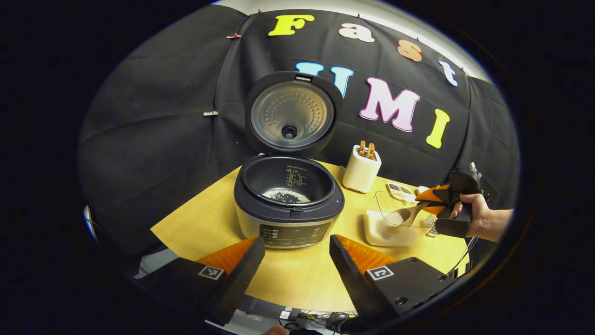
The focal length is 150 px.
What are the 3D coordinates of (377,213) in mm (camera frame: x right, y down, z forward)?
(253, 154, 404)

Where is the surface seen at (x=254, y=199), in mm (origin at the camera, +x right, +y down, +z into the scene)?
(-75, 57, 248)

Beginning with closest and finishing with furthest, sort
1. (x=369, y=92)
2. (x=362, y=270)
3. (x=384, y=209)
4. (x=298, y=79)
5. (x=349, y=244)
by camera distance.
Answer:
(x=362, y=270), (x=349, y=244), (x=298, y=79), (x=384, y=209), (x=369, y=92)

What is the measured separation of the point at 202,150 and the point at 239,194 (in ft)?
2.506

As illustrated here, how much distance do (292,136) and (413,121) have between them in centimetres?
78.2

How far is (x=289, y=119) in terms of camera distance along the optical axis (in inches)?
14.09

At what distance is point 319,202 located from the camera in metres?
0.261

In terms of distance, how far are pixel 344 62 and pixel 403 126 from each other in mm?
545

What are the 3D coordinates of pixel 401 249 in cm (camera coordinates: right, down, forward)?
(30.3, 26.1, 29.3)

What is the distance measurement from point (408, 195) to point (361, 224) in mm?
409

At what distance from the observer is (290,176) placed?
0.439m

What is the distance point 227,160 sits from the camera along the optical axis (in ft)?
3.030

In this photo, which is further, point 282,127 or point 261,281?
point 282,127

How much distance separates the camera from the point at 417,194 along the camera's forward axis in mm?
627

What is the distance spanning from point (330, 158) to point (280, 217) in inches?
27.01

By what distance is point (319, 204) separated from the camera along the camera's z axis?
264 millimetres

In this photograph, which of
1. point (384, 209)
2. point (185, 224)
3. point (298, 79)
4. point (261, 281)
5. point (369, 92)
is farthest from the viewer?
point (369, 92)

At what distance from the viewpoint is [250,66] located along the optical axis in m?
0.685

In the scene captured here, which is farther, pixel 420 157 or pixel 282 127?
pixel 420 157

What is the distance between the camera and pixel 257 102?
0.300 m

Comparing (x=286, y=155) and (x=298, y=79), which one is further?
(x=286, y=155)

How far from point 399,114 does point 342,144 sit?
41.1 centimetres

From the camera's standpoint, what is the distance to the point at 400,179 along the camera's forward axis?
79.1 cm
